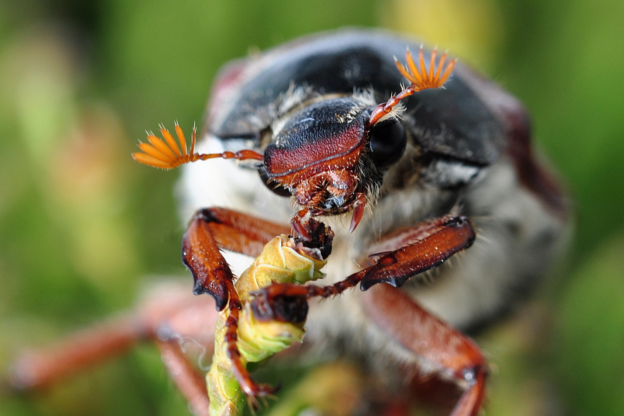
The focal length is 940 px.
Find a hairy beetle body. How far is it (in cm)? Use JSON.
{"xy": [400, 192], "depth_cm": 3.2}
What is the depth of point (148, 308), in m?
0.04
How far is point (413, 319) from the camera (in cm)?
3.1
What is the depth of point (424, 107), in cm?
3.2
